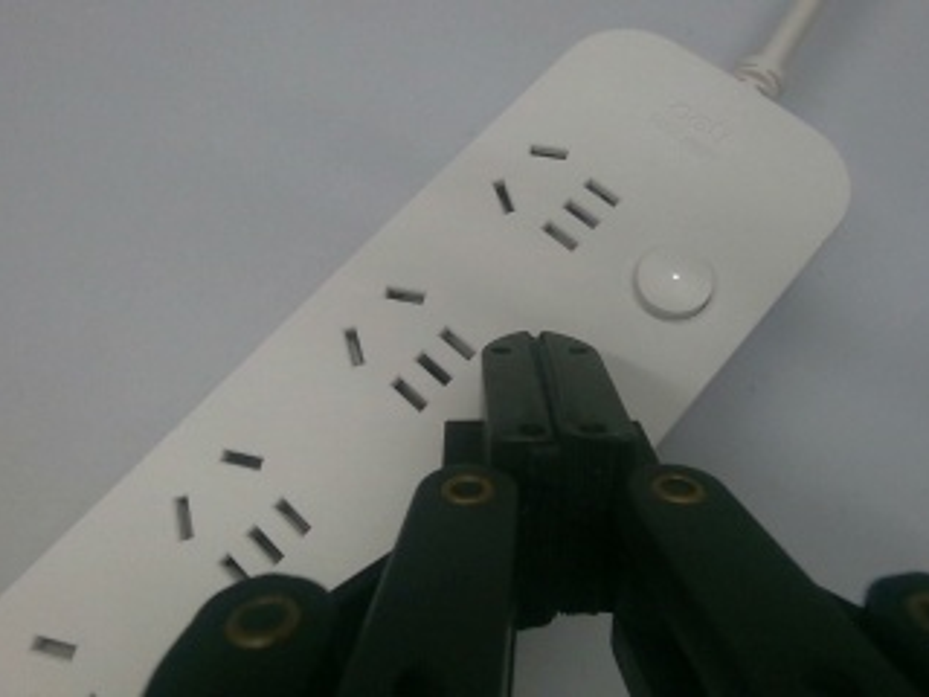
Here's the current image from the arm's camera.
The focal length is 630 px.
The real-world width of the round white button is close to 14 millimetres.
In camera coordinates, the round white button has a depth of 116 millimetres.
